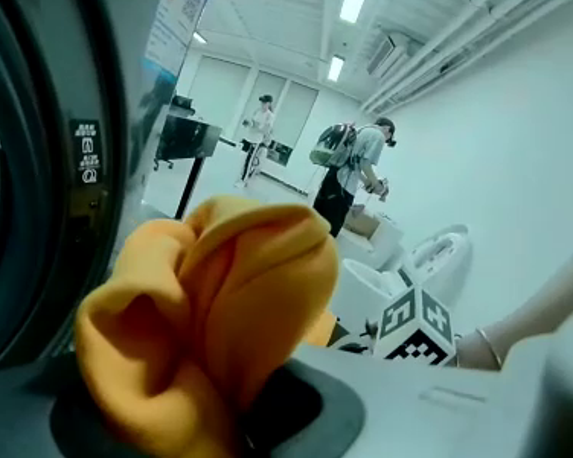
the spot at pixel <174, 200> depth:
2.1 m
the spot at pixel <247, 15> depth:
2.9 m
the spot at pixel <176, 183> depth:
2.5 m
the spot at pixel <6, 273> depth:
0.1 m
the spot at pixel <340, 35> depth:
2.9 m
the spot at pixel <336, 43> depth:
3.1 m
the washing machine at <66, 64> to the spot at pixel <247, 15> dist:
4.5 m
